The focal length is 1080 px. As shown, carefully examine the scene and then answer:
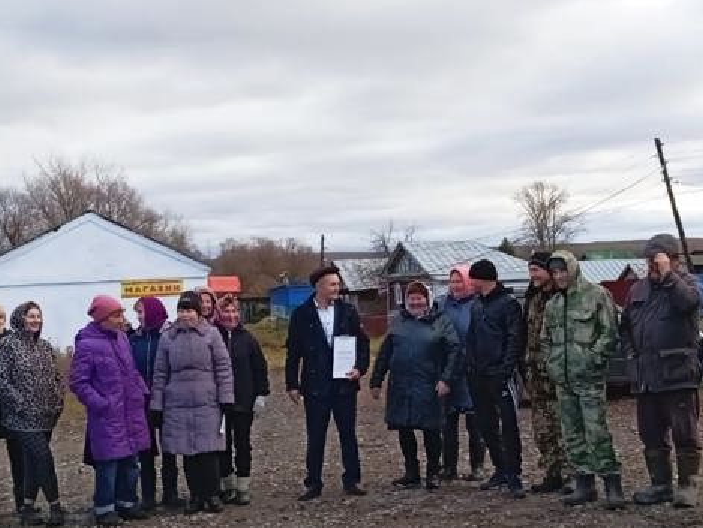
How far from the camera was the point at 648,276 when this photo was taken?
7.40 m

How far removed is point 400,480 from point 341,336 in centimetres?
133

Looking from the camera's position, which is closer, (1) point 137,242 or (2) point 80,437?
(2) point 80,437

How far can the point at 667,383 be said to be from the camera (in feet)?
23.3

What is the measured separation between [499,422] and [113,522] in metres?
2.94

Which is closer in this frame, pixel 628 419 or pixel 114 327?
pixel 114 327

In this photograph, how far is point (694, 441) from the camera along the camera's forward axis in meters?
7.24

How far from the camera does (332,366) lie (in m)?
8.64

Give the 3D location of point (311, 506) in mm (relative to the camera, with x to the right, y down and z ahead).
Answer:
(-302, 1829, 8278)

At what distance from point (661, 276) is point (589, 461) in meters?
1.35

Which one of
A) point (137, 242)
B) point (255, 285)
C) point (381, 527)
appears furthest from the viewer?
point (255, 285)

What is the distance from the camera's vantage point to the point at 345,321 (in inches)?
342

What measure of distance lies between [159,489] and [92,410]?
211 centimetres

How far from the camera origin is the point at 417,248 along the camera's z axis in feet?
155

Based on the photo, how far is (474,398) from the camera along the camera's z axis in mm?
8417

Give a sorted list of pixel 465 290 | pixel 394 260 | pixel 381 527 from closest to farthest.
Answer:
pixel 381 527 → pixel 465 290 → pixel 394 260

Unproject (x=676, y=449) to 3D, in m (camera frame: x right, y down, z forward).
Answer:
(2.19, 1.24, 7.22)

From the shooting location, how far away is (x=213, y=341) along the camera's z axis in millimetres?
8274

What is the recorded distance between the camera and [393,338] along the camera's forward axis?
28.8 ft

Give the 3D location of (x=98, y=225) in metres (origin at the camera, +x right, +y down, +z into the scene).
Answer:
(-8.51, -1.30, 36.57)

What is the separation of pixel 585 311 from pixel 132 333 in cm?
366

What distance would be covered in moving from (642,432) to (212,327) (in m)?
3.29
